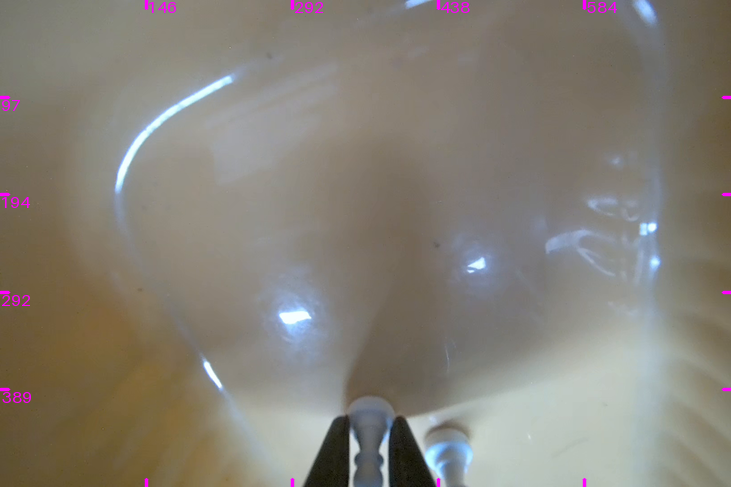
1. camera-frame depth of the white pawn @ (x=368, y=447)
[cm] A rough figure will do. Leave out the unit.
9
